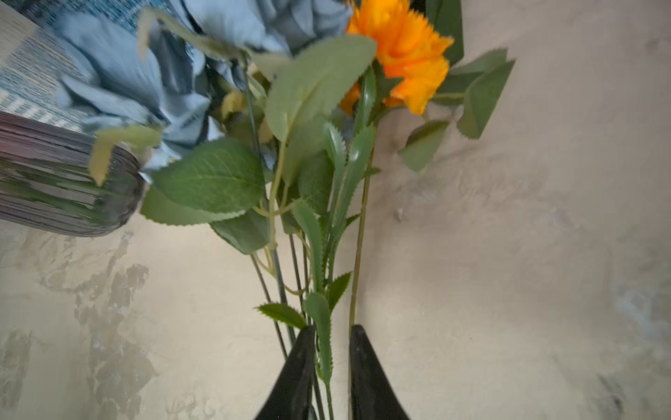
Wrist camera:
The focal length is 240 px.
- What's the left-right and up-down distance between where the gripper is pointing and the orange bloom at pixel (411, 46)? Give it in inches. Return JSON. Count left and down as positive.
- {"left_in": -1.5, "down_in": -4.0}
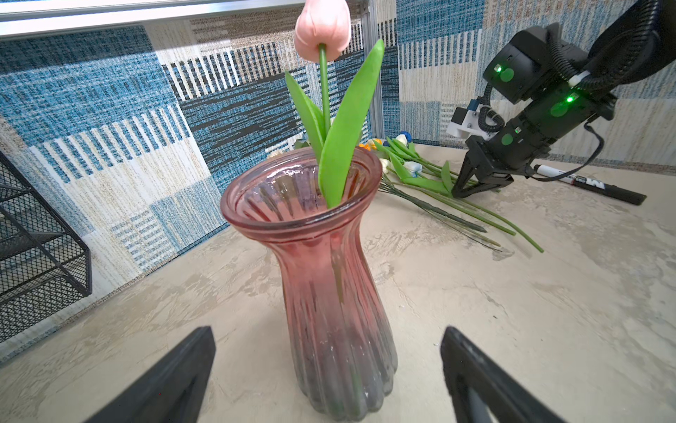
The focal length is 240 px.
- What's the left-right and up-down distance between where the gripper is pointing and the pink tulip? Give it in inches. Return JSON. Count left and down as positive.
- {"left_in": 0.1, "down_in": -4.5}
